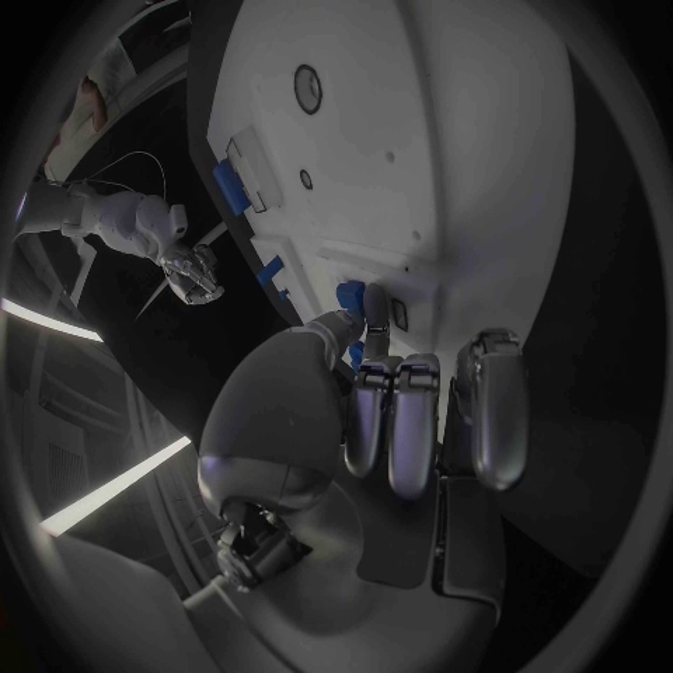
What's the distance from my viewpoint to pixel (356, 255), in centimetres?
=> 14.1
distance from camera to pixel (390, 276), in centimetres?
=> 11.6
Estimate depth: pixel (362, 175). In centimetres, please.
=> 8.2
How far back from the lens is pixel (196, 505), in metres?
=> 1.525
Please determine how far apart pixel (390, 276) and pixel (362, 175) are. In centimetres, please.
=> 5.2
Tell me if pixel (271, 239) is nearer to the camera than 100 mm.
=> No.
